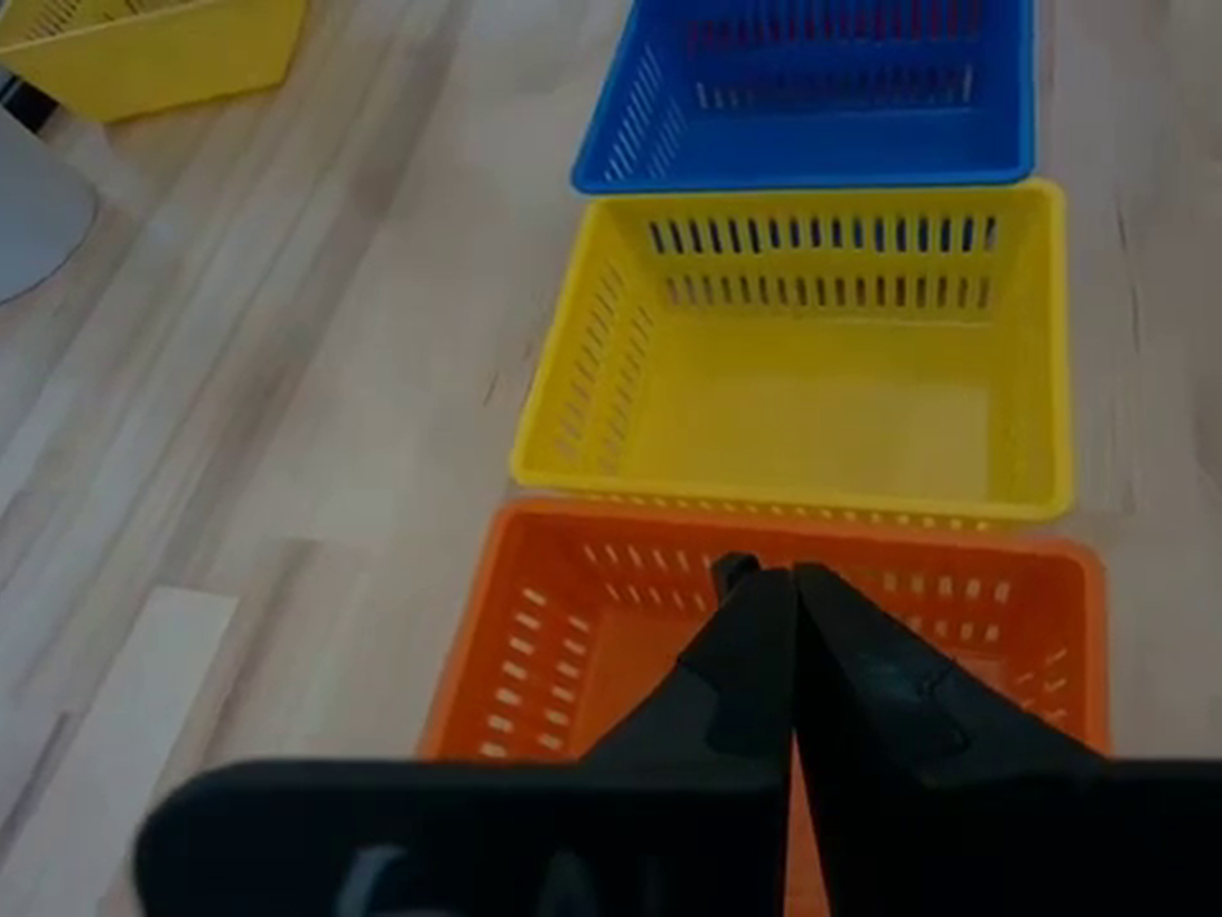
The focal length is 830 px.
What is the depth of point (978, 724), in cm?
6.5
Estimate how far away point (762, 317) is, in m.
0.32
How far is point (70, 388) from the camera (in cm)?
38.1
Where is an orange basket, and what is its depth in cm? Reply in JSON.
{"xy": [591, 602], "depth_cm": 26.3}
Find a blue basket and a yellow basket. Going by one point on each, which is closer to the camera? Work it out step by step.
Blue basket: at (772, 92), depth ≈ 35.7 cm
Yellow basket: at (805, 368), depth ≈ 30.5 cm
Compare the depths: 30.5 < 35.7
Answer: yellow basket
